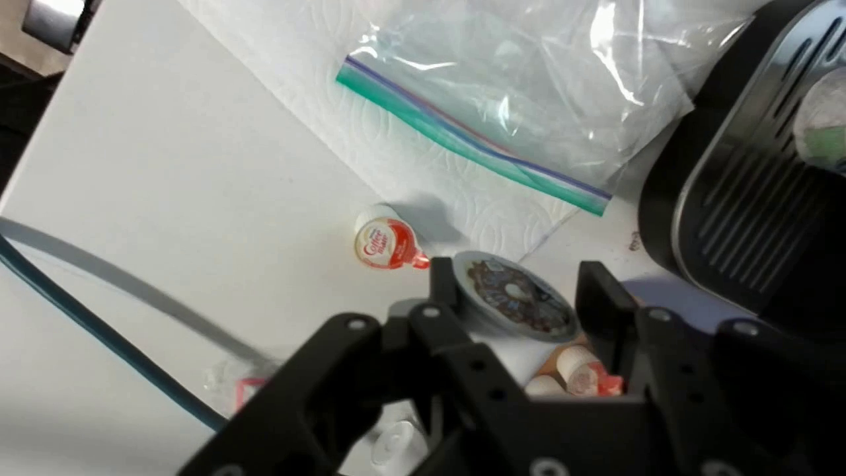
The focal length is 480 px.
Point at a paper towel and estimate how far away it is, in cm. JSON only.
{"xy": [278, 47], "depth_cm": 24.8}
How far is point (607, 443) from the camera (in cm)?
8.5
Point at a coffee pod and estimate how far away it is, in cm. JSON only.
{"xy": [519, 298], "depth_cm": 16.7}
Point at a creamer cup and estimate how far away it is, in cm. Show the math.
Position in the image: (383, 242)
Endpoints: (354, 237), (416, 237)
Apparent size = 416 - 354 = 62 px
Real size ~ 3.4 cm
Distance = focal length * real size / apparent size = 480 * 3.4 / 62 = 26.3 cm
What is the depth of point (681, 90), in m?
0.305
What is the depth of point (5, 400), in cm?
28.3
